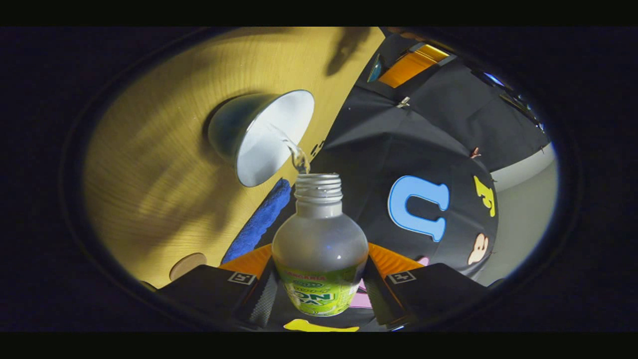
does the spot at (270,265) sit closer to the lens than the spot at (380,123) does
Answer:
yep
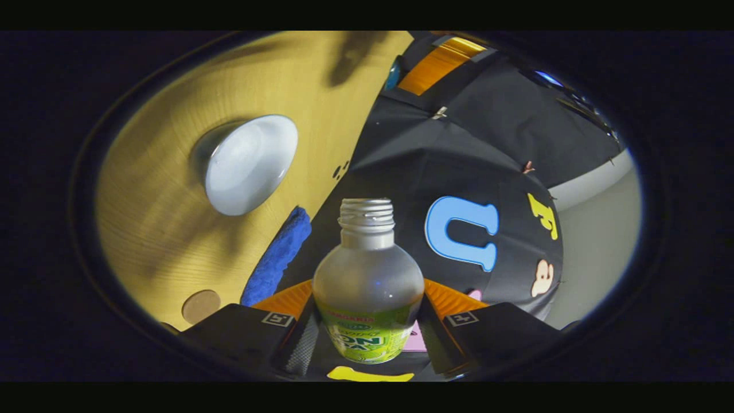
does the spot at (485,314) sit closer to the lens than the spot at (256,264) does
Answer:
yep
